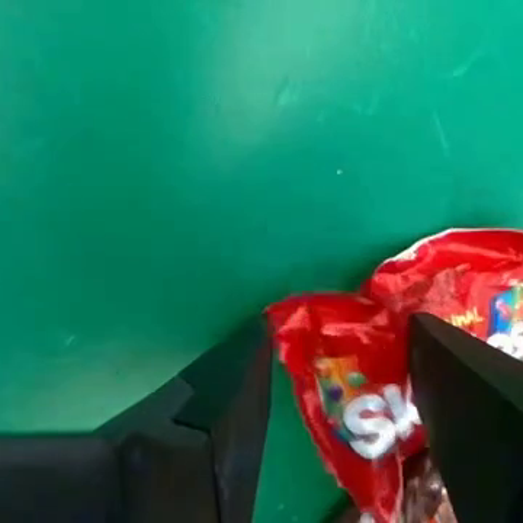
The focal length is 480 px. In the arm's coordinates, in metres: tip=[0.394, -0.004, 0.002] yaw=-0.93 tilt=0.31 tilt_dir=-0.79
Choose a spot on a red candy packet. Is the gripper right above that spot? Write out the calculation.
Red candy packet: at (407, 349)
Spot straight below the gripper: (333, 341)
Offset right in the picture ≈ 0.013 m
Offset up in the picture ≈ 0.002 m
Picture right, in the arm's axes = (cos(yaw), sin(yaw)) = (cos(-0.93), sin(-0.93)) = (0.598, -0.802)
Picture up, in the arm's axes = (-sin(yaw), cos(yaw)) = (0.802, 0.598)
Move = offset right × picture right + offset up × picture up = 0.013 × (0.598, -0.802) + 0.002 × (0.802, 0.598) = (0.009, -0.009) m
Target = tip + move = (0.394, -0.004) + (0.009, -0.009) = (0.403, -0.013) m
Distance to move = √(0.009² + (-0.009)²) = 0.013 m
Lined up (within 0.02 m)? 0.013 < 0.02, so yes
